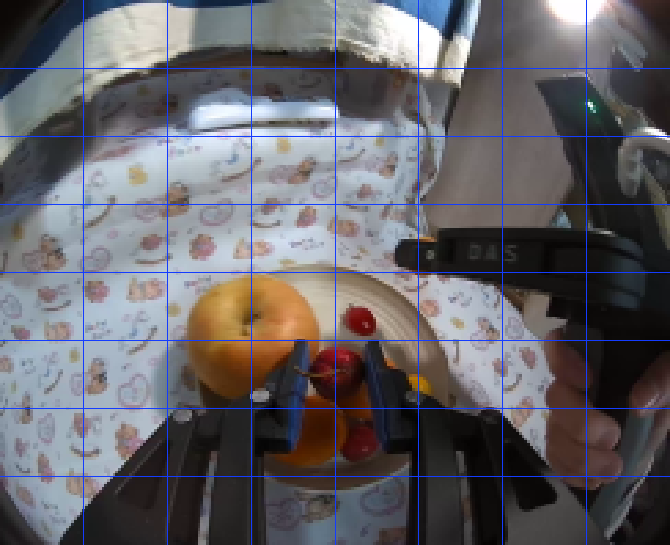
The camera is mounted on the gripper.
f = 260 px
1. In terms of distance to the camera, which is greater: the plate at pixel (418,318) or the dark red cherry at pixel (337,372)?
The plate.
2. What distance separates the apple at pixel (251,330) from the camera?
Approx. 0.130 m.
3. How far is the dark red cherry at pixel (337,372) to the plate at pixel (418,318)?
Approx. 0.136 m.
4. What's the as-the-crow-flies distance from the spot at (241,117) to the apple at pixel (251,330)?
Approx. 0.173 m.
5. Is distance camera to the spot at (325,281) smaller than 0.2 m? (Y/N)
N.
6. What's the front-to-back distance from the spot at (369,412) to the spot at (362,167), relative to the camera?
Approx. 0.148 m.
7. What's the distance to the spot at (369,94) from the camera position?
Approx. 0.259 m.
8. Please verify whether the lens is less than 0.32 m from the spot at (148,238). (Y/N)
Y.
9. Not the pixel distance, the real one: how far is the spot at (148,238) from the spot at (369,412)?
Approx. 0.236 m.
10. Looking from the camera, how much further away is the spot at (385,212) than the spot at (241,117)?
Approx. 0.193 m.
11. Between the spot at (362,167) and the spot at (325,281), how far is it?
Approx. 0.159 m.
